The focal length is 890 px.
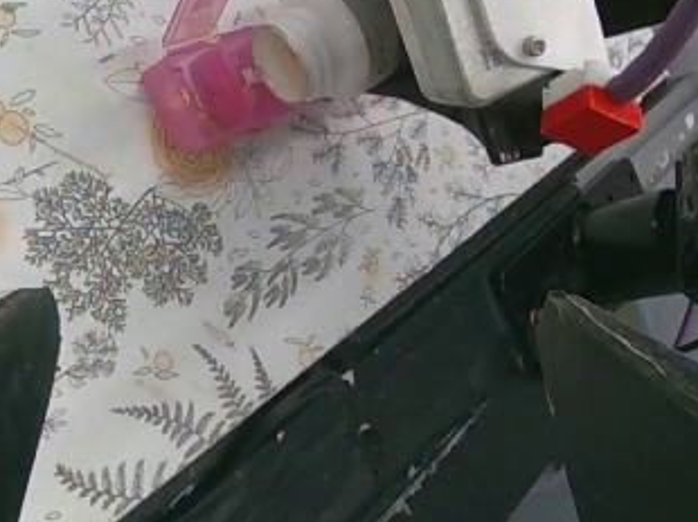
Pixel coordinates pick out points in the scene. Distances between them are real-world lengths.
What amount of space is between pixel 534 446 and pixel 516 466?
2.0 cm

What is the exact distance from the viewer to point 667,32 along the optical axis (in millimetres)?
202

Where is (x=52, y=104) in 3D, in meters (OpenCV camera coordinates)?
(-0.109, -0.058, 0.318)

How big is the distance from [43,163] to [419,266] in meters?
0.20

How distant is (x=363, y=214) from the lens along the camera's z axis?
428 mm

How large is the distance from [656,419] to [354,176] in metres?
0.33

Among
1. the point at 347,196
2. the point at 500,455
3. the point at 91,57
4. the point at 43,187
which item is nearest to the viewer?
the point at 43,187

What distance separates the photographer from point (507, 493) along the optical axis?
46.6cm

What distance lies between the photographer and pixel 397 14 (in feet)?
0.76

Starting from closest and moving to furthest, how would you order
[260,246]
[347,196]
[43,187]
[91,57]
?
1. [43,187]
2. [91,57]
3. [260,246]
4. [347,196]

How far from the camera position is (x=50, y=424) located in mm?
296

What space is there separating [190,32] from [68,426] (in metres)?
0.15

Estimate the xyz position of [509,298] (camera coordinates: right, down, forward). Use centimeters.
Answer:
(8.8, 2.0, 49.5)

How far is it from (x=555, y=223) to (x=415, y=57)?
325mm

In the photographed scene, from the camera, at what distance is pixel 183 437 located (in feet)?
1.09

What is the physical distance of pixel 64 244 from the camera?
1.023 feet

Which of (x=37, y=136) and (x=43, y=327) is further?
(x=37, y=136)

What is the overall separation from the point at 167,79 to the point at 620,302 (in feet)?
1.10

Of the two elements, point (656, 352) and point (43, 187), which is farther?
point (43, 187)

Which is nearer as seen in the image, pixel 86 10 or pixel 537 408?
pixel 86 10

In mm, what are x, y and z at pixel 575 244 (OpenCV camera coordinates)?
(137, -11, 545)

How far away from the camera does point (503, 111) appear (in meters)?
0.23

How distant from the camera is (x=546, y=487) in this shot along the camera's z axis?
19.46 inches
